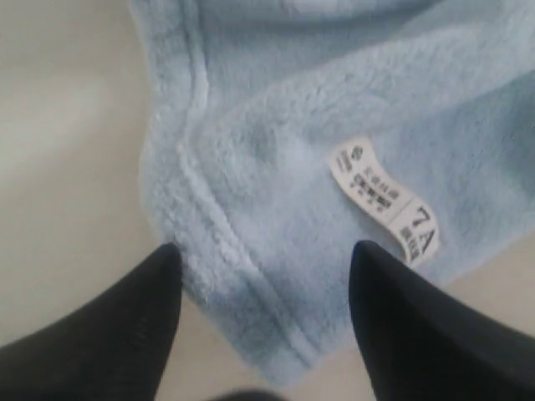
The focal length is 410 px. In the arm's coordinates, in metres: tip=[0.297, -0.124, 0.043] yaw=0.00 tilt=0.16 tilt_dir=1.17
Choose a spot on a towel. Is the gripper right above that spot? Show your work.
Towel: at (264, 83)
Where the gripper would land: (263, 236)
Offset right in the image ≈ 0.001 m
Offset up in the image ≈ 0.060 m
Image right, in the arm's axes = (cos(yaw), sin(yaw)) = (cos(0.00), sin(0.00)) = (1.000, 0.000)
Image up, in the arm's axes = (-sin(yaw), cos(yaw)) = (0.000, 1.000)
Move = offset right × image right + offset up × image up = 0.001 × (1.000, 0.000) + 0.060 × (0.000, 1.000) = (0.001, 0.060) m
Goal = tip + move = (0.297, -0.124) + (0.001, 0.060) = (0.298, -0.064) m
Distance to move = √(0.001² + 0.060²) = 0.060 m
Lined up (within 0.02 m)? 0.060 ≥ 0.02, so no
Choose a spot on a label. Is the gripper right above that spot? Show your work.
Label: at (410, 219)
Where the gripper would land: (263, 236)
Offset right in the image ≈ 0.059 m
Offset up in the image ≈ 0.007 m
Image right, in the arm's axes = (cos(yaw), sin(yaw)) = (cos(0.00), sin(0.00)) = (1.000, 0.000)
Image up, in the arm's axes = (-sin(yaw), cos(yaw)) = (0.000, 1.000)
Move = offset right × image right + offset up × image up = 0.059 × (1.000, 0.000) + 0.007 × (0.000, 1.000) = (0.059, 0.007) m
Goal = tip + move = (0.297, -0.124) + (0.059, 0.007) = (0.356, -0.117) m
Distance to move = √(0.059² + 0.007²) = 0.059 m
Lined up (within 0.02 m)? 0.059 ≥ 0.02, so no
